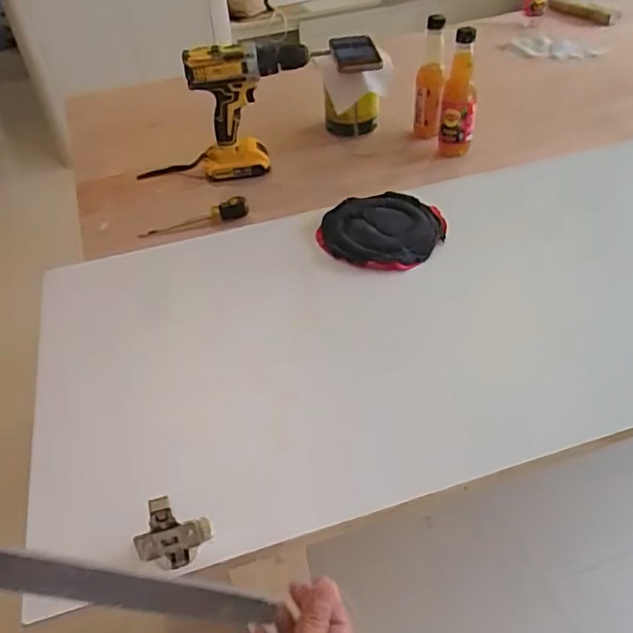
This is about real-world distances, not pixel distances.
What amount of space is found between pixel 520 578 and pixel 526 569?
0.023 m

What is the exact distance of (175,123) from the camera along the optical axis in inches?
54.91

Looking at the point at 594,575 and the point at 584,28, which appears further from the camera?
the point at 584,28

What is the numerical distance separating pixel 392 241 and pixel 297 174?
30.6cm

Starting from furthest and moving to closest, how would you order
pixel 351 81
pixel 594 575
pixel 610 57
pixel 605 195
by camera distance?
1. pixel 610 57
2. pixel 594 575
3. pixel 351 81
4. pixel 605 195

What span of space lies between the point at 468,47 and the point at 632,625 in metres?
1.119

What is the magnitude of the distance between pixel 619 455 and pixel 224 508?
879mm

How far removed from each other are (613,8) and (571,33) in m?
0.178

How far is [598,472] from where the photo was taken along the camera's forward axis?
4.034 feet

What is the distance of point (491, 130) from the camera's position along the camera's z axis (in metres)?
1.119

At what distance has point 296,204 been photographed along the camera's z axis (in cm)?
93.3

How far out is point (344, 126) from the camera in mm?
1060

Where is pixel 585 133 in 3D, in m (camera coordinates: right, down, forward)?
(0.499, -0.339, 1.073)

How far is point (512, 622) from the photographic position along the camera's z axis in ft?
3.890

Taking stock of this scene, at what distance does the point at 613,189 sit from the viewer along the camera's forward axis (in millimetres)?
883

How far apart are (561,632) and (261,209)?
3.378 feet

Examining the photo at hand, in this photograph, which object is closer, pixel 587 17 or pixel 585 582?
pixel 585 582

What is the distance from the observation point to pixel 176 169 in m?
1.014

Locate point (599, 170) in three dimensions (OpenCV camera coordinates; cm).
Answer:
(44.5, -23.0, 91.0)

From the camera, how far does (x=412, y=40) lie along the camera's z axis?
1465 mm

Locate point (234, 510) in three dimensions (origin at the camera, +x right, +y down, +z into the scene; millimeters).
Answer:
(-123, 292, 842)

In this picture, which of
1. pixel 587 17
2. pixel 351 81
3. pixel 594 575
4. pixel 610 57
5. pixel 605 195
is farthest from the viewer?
pixel 587 17
